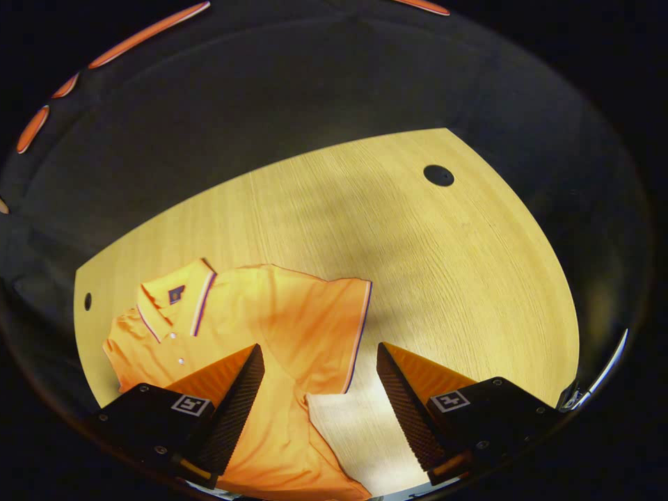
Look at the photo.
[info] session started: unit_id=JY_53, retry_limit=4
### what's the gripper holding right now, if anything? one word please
nothing

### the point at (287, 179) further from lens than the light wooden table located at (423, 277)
yes

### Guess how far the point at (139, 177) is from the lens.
About 238 mm.

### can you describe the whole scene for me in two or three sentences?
an orange polo shirt is laid out on a light wooden table, seen through a wide fisheye view. two gripper fingers with orange and black parts reach in from the bottom, and the area around the table is dark. the table has a couple of round black spots near its edges.

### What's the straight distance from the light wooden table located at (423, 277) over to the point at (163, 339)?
~389 mm

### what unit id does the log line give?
the unit id is JY_53.

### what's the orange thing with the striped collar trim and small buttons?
it's a short-sleeved polo shirt.

